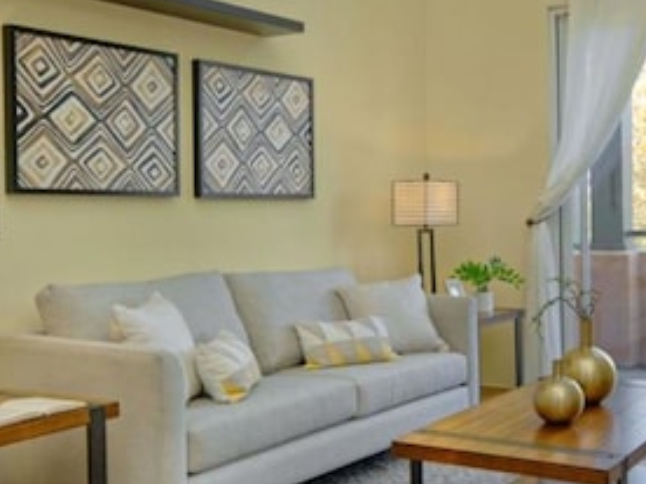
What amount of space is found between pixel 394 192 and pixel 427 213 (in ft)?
0.76

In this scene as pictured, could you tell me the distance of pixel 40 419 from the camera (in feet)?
9.07

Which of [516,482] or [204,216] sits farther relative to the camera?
[204,216]

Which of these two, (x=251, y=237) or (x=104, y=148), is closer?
(x=104, y=148)

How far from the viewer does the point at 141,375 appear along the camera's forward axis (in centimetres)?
299

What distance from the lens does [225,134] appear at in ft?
14.8

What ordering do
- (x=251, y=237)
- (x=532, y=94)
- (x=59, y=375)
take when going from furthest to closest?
(x=532, y=94) > (x=251, y=237) > (x=59, y=375)

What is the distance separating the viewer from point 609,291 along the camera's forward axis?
534 centimetres

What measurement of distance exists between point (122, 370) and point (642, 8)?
3.59 m

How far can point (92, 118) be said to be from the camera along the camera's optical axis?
3.92 meters

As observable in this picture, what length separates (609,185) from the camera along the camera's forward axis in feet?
17.4

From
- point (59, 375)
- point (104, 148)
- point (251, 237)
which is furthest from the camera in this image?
point (251, 237)

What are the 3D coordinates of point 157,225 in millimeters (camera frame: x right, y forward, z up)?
(-721, 4230, 70)

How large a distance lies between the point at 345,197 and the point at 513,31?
5.00 ft

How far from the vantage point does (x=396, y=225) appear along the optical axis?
5410 mm

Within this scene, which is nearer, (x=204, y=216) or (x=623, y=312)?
(x=204, y=216)

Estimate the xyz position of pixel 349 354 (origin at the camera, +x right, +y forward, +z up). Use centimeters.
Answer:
(13, 418, -51)

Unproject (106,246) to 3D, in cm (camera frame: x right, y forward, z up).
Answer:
(-89, 400, -2)

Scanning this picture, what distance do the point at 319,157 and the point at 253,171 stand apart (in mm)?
572

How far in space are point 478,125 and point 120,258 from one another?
2.67 metres

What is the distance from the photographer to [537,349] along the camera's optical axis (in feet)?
18.2

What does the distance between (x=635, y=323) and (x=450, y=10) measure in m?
2.33

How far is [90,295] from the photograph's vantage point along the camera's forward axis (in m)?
3.58
